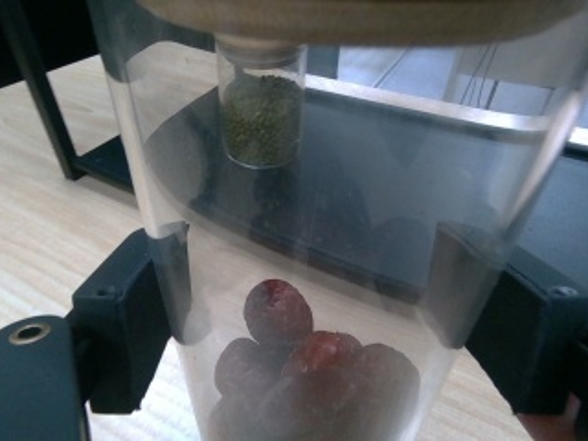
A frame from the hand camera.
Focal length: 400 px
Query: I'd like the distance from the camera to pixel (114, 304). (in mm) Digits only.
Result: 65
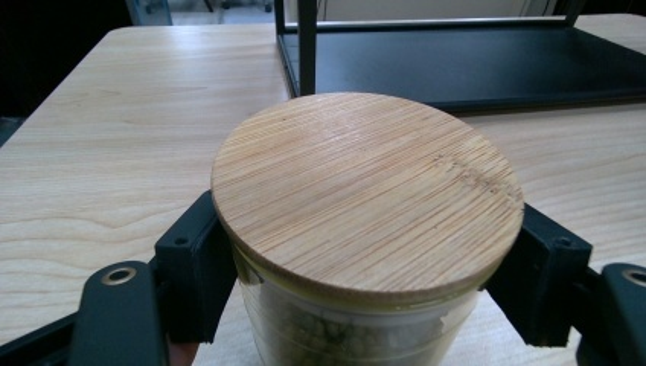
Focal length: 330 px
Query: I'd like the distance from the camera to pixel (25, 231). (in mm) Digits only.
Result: 165
